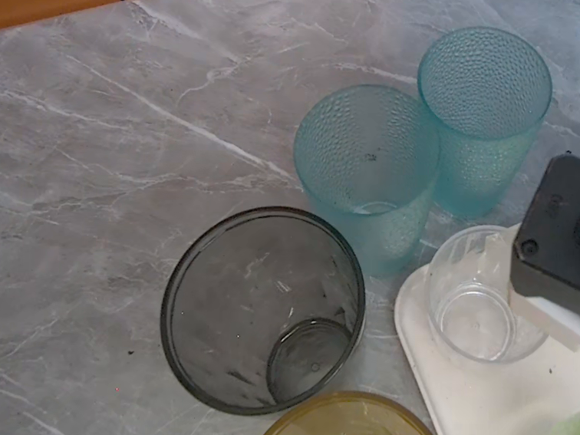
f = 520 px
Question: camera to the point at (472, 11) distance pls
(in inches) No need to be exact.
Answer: 18 in, roughly.

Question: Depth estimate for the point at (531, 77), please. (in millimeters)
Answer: It's about 282 mm away.

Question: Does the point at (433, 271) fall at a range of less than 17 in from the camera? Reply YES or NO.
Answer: YES

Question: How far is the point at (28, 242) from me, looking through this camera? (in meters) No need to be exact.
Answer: It's roughly 0.43 m from the lens.

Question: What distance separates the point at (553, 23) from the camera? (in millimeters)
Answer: Roughly 430 mm.

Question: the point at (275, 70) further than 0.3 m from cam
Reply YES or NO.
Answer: YES

